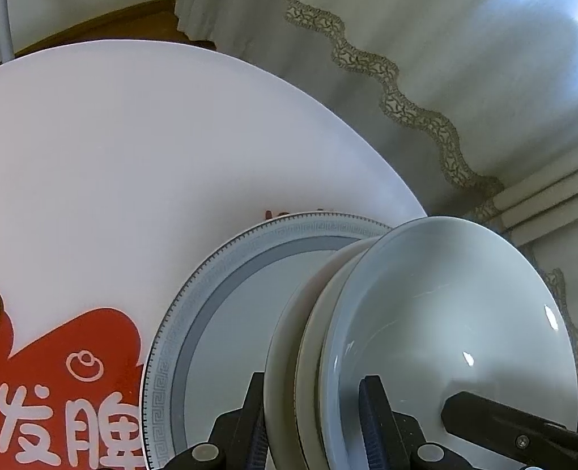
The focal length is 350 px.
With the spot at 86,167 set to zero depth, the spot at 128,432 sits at -5cm.
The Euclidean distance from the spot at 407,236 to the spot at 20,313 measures 19cm.
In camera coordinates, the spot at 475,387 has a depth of 15cm.
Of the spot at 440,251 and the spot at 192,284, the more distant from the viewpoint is the spot at 192,284.
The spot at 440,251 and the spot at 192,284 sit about 12cm from each other.
